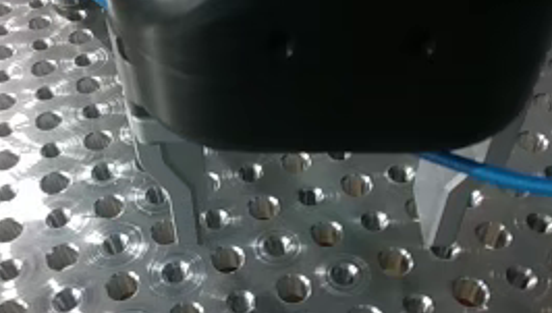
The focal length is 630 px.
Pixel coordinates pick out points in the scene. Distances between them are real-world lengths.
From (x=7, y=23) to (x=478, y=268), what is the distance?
0.639 ft

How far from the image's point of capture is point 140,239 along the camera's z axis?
17.5 centimetres

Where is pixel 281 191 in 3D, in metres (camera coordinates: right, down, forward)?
(0.002, 0.010, 0.186)

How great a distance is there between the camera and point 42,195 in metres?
0.19

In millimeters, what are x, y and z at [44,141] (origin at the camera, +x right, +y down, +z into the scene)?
(-74, -5, 203)

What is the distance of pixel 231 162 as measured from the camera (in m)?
0.19

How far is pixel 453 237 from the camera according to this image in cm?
16.5

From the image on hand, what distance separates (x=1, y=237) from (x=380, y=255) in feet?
0.35

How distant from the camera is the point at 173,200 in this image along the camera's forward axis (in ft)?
0.50

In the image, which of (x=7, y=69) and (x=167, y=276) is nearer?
(x=167, y=276)

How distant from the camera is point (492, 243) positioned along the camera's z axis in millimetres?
173

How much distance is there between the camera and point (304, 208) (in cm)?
18.1

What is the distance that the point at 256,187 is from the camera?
0.613ft

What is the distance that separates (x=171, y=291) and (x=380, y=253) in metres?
0.06

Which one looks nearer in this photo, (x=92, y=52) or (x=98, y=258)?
(x=98, y=258)

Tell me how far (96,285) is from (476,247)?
102 millimetres

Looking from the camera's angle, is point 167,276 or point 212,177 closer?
point 167,276

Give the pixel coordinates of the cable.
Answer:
[546, 181]
